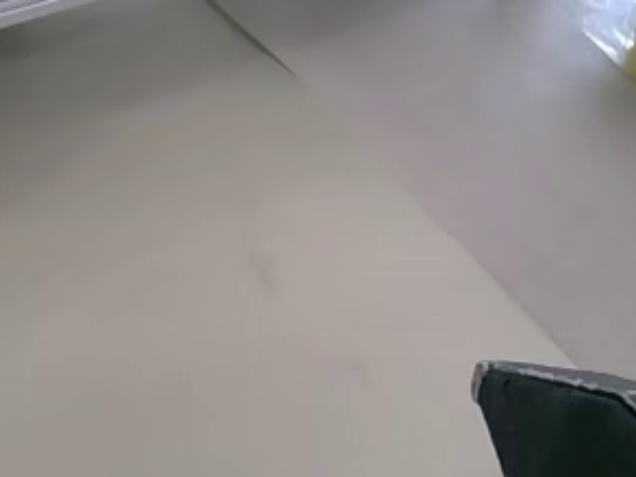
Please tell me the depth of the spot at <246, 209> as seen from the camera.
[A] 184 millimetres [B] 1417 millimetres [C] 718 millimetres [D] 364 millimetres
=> D
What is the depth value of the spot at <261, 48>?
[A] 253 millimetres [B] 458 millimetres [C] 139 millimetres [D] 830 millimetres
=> B
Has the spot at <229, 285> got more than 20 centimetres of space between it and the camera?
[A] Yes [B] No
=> A
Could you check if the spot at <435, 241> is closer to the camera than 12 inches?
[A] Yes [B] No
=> B
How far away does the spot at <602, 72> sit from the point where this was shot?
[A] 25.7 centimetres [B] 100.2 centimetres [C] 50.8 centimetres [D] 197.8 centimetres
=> C
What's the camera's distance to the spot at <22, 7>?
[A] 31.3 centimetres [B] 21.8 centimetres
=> A
